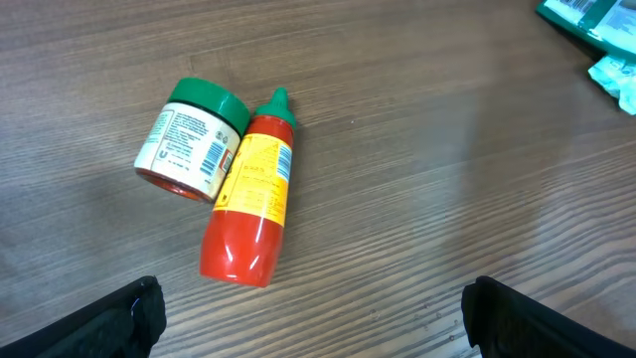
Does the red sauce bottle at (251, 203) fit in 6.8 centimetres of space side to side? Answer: Yes.
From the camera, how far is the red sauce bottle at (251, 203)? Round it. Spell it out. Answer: Twenty-four centimetres.
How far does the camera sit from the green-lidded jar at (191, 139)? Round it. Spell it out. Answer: Twenty-four centimetres.
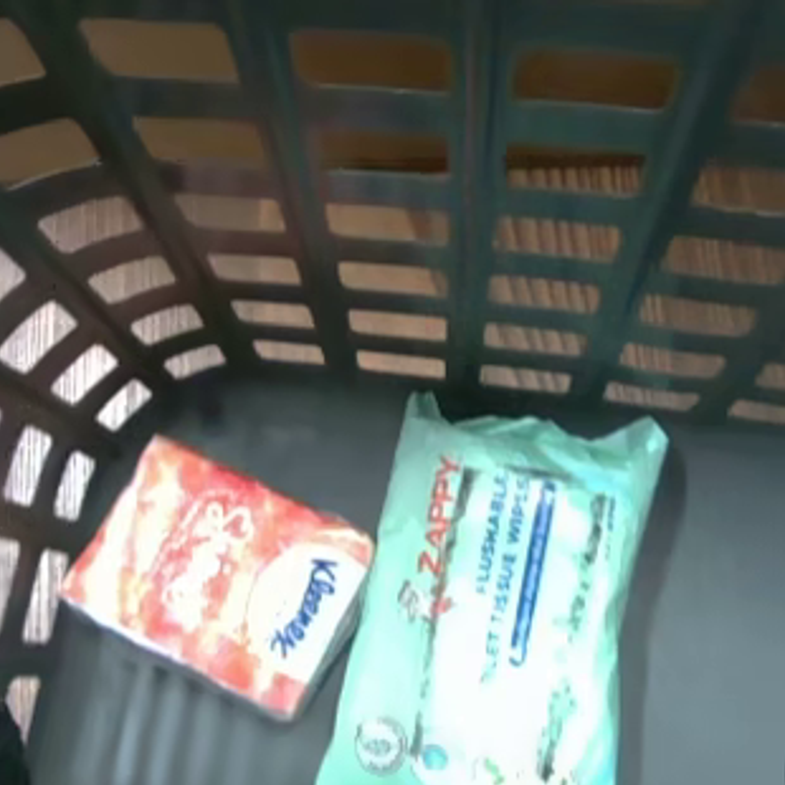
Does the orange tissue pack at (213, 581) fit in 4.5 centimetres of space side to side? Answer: No.
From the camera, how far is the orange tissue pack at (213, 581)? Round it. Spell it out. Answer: Twenty-three centimetres.
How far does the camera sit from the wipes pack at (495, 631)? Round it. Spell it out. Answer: Twenty-two centimetres.
